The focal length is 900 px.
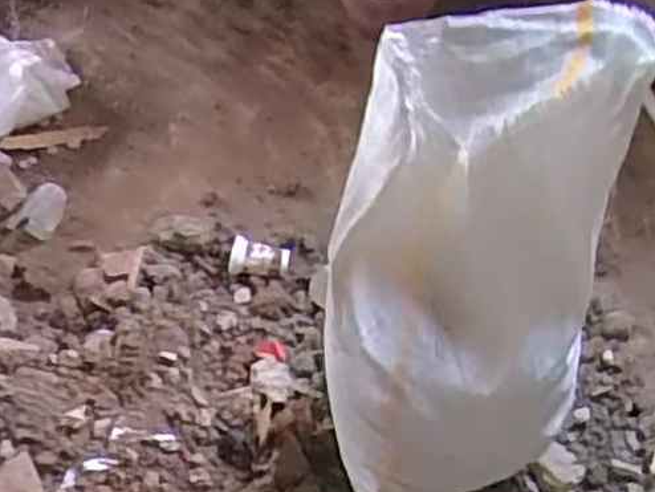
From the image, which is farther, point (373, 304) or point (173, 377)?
point (173, 377)

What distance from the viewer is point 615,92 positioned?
2.499ft

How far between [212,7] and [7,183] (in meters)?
0.417

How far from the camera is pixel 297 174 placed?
137.0cm

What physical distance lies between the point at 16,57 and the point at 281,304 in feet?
1.792

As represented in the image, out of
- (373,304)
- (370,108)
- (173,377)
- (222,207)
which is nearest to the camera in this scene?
(370,108)

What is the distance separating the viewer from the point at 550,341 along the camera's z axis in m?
0.866

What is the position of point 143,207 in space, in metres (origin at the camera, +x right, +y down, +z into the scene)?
(-0.270, -0.057, 1.313)

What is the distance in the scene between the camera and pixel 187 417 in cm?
111.6

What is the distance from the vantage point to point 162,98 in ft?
4.532

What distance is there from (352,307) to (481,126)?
0.675ft

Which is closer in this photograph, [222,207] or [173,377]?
[173,377]

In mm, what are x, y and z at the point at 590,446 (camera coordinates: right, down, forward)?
(318, 243, 1126)

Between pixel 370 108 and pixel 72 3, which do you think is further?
pixel 72 3

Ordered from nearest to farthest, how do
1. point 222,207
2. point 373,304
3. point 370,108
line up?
1. point 370,108
2. point 373,304
3. point 222,207

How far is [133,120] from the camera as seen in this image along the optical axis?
1.327m

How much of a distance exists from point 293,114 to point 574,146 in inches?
25.01

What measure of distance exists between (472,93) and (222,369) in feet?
1.750

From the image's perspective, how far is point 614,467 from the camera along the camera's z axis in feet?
3.569

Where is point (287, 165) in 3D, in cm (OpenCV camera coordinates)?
(-6.1, -12.2, 136.1)

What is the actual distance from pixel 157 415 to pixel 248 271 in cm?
23.3

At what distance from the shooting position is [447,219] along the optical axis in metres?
0.875

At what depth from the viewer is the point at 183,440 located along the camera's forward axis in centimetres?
110.4
